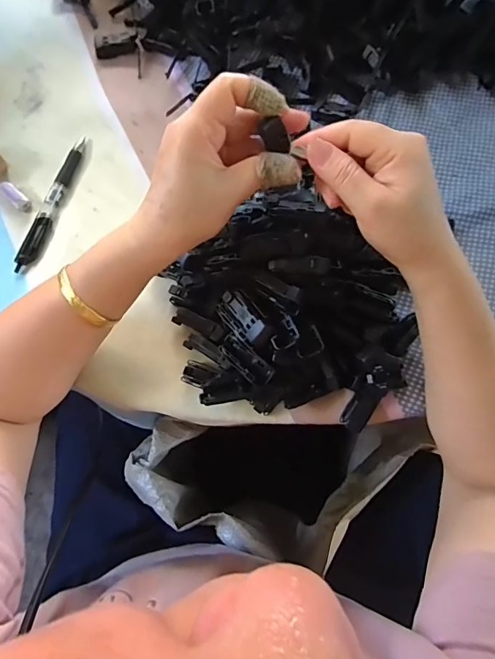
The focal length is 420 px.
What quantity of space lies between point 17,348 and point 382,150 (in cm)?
27.1

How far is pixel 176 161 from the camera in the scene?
0.251 meters

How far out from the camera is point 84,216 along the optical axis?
40.0cm

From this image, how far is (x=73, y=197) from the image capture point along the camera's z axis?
405 mm

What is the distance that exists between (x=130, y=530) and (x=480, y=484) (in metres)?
0.393

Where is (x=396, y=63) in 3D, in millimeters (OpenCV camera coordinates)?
(145, -259, 412)

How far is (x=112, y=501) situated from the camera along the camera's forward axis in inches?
20.50

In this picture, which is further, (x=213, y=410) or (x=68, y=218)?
(x=68, y=218)

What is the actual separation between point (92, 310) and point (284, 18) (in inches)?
13.66

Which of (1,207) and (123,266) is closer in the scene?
(123,266)

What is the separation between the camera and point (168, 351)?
36.4 cm

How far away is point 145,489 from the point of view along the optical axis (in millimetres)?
507

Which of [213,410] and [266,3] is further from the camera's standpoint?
[266,3]

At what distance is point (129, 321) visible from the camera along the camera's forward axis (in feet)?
1.224

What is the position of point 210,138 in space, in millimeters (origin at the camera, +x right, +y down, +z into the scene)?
(-22, -113, 250)

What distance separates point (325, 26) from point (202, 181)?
0.299 meters

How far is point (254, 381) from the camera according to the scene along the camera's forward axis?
33.1 centimetres

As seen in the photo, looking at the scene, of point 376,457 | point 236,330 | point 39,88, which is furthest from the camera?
point 376,457

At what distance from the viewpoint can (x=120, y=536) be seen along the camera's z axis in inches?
20.00

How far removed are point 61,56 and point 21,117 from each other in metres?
0.088

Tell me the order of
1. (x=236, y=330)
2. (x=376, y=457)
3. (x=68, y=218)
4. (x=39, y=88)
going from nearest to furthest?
(x=236, y=330) → (x=68, y=218) → (x=39, y=88) → (x=376, y=457)

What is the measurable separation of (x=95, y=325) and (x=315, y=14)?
386 mm

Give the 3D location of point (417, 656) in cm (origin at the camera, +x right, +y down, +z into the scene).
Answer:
(9.9, 19.0, 24.8)
